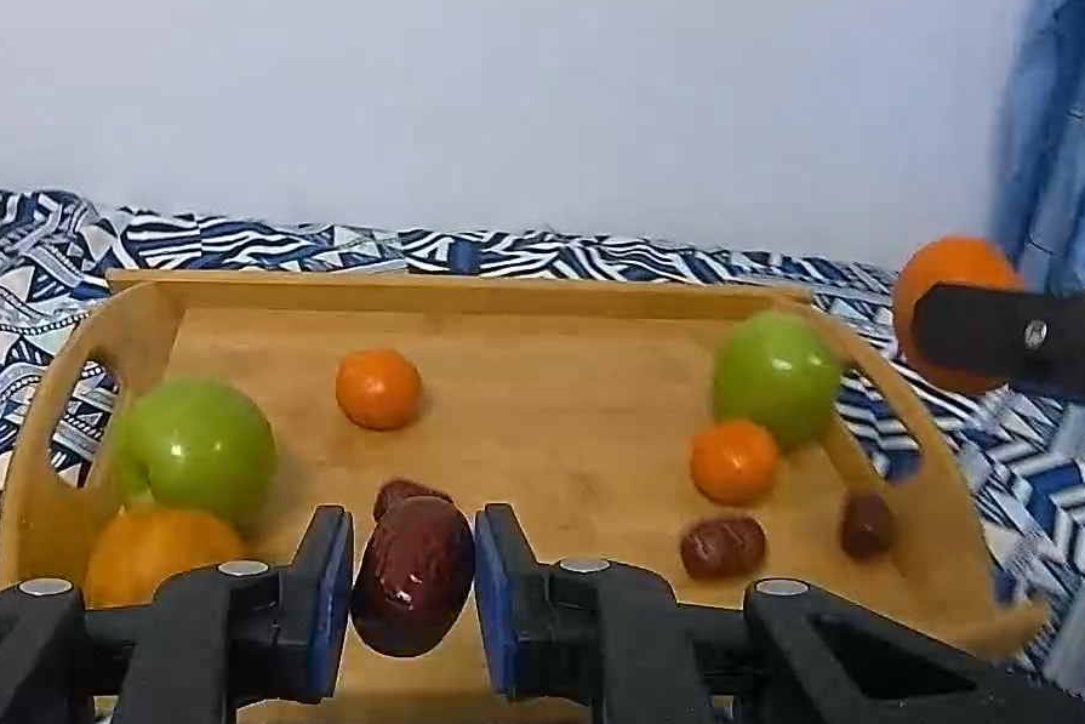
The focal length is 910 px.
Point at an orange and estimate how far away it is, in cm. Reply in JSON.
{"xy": [378, 388], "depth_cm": 36.0}
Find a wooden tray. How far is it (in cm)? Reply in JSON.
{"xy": [560, 393], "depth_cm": 39.8}
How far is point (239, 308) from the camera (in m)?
0.448
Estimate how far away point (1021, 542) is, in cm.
33.2
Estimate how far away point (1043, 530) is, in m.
0.340
